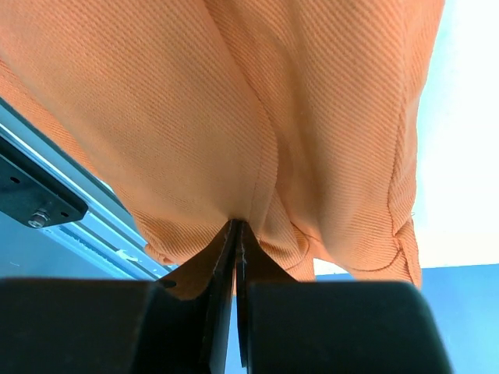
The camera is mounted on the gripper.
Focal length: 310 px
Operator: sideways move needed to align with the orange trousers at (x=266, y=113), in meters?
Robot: right by 0.012
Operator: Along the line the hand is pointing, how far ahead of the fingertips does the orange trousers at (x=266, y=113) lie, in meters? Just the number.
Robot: 0.012
